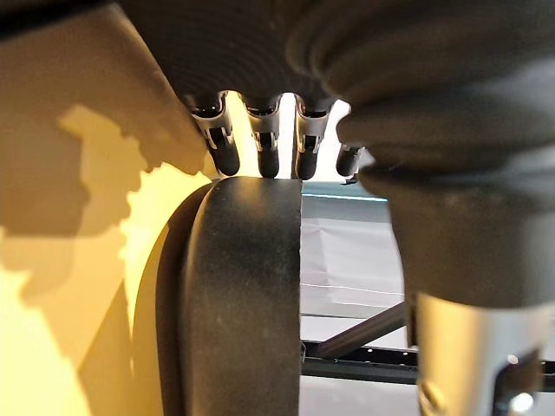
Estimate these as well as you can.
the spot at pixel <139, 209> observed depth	3.1 in
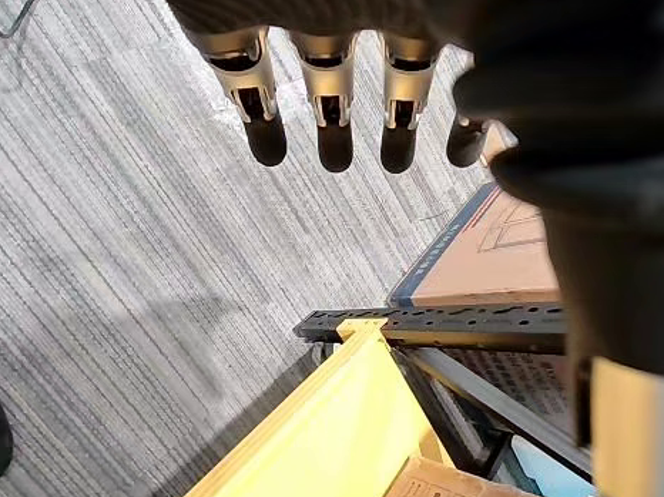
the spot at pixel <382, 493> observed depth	18.7 in
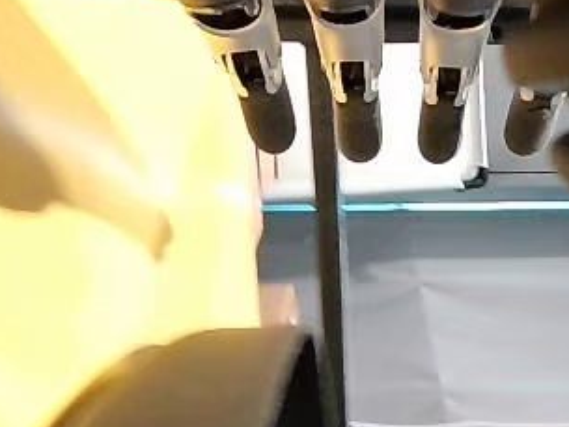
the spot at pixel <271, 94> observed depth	5.9 in
